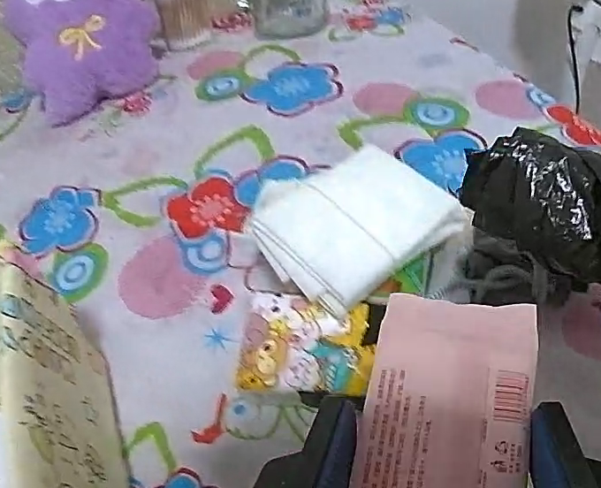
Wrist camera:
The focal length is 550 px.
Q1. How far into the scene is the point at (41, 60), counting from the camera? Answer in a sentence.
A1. It's about 45.1 cm away.

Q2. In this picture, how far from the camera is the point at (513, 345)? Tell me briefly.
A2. Estimated at 12.0 cm.

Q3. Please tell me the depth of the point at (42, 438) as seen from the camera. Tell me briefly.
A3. Maybe 15.8 cm.

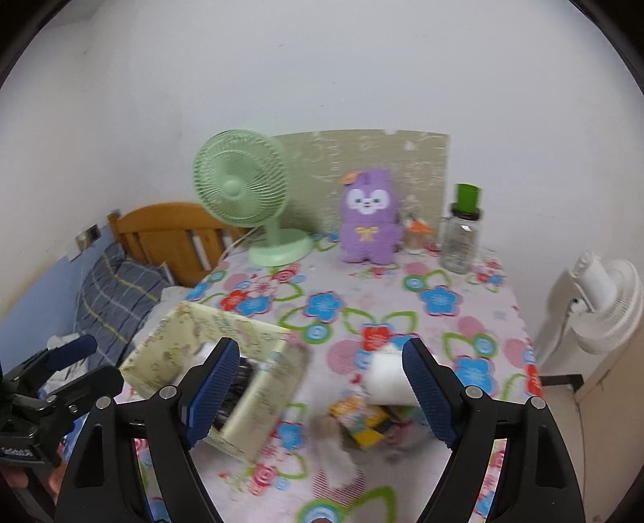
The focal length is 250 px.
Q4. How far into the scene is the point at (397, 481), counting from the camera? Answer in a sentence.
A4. It's about 19.4 cm away.

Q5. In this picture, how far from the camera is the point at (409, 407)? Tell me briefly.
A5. Estimated at 24.9 cm.

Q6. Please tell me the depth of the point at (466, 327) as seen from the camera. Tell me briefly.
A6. Maybe 36.4 cm.

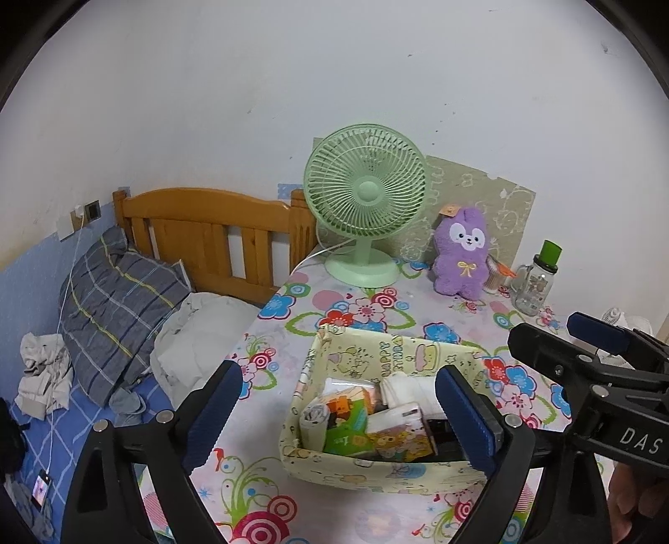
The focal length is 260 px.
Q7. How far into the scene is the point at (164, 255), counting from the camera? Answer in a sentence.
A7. It's about 86.3 cm away.

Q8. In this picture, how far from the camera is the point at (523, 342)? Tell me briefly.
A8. Estimated at 10.1 cm.

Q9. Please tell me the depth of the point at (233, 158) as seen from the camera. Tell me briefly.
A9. Maybe 63.3 cm.

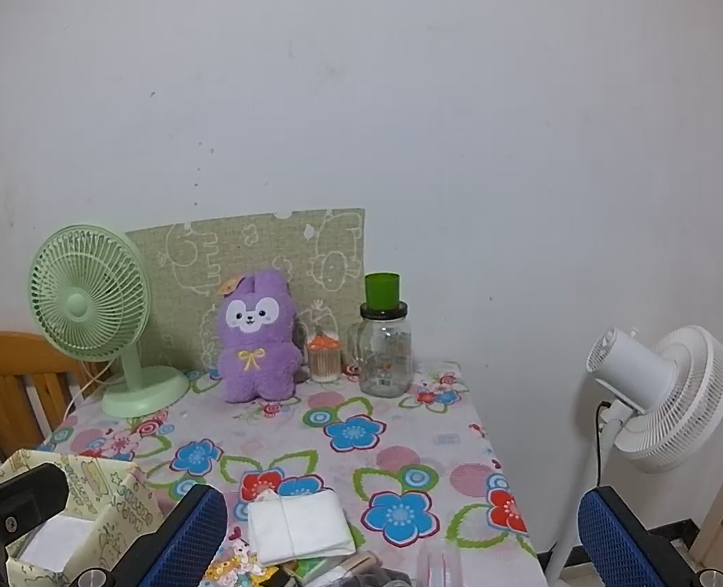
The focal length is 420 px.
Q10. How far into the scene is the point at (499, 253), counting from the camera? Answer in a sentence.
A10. It's about 73.5 cm away.

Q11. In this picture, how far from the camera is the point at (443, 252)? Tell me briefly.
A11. Estimated at 73.9 cm.

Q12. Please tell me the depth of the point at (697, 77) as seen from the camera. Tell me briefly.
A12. Maybe 61.7 cm.

